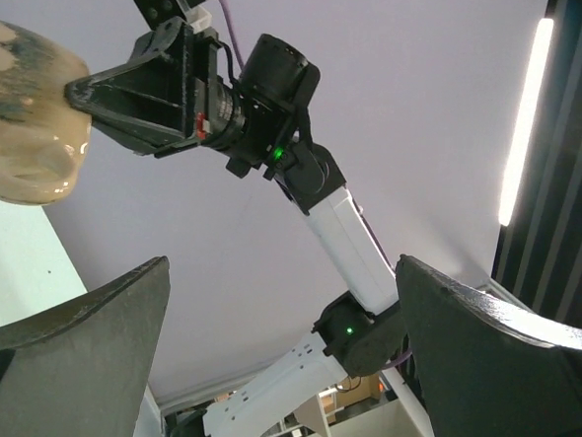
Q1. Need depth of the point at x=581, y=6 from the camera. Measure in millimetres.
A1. Approx. 1871 mm

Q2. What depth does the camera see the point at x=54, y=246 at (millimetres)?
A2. Approx. 532 mm

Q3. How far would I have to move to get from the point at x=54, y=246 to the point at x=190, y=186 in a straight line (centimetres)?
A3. Approx. 22.4 cm

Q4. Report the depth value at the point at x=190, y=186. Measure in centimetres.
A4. Approx. 66.0 cm

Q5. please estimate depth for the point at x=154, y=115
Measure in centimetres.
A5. Approx. 27.5 cm

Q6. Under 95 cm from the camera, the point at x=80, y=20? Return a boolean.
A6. True

